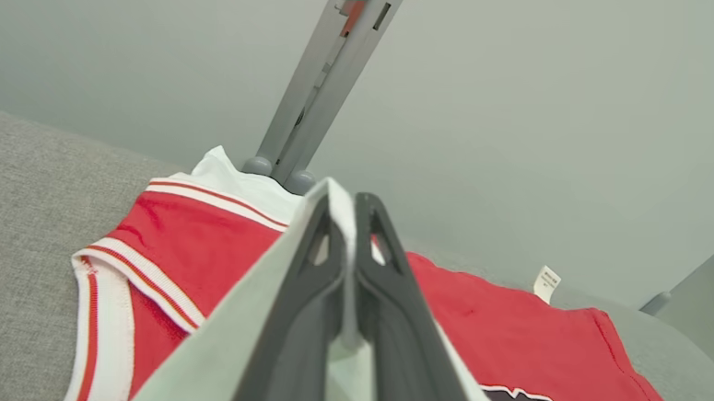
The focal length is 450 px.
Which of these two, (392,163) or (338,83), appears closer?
(338,83)

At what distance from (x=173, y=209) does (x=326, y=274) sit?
21.0cm

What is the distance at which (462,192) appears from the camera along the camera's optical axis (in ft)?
2.47

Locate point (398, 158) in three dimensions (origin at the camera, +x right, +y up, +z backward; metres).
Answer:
(0.063, 0.064, -0.684)

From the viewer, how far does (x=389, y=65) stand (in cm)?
59.0

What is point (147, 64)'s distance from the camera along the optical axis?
51.8 centimetres

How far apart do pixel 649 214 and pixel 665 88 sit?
28.6 centimetres

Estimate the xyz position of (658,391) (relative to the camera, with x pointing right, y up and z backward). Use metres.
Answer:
(0.263, -0.167, -0.400)

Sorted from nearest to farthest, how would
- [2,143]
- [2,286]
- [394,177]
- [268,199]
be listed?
[2,286], [2,143], [268,199], [394,177]

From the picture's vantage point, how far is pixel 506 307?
378 millimetres

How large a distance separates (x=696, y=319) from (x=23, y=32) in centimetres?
255.4

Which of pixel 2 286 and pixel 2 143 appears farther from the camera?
pixel 2 143

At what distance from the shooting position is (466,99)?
64.4 cm

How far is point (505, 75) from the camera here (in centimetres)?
63.5

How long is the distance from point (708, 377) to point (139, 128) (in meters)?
0.73

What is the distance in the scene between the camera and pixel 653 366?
442mm

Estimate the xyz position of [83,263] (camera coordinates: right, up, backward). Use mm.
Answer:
(-130, -30, -206)

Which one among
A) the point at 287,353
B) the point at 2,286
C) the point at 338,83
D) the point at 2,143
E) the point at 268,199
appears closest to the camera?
the point at 287,353

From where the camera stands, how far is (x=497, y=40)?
0.60m

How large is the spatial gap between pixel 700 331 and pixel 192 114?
2263mm

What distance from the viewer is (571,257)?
92.8 cm

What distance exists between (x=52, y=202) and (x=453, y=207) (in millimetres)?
632

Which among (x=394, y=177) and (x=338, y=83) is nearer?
(x=338, y=83)
